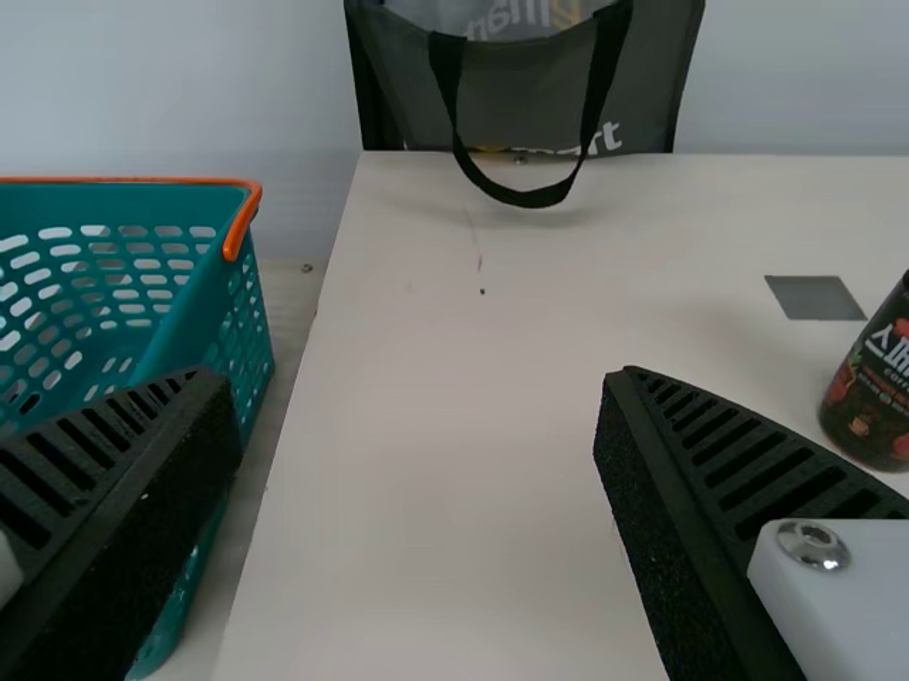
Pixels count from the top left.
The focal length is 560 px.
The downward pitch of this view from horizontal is 47 deg.
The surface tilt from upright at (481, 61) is 43 deg.
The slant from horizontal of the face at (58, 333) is 82 deg.
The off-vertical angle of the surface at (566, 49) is 35 deg.
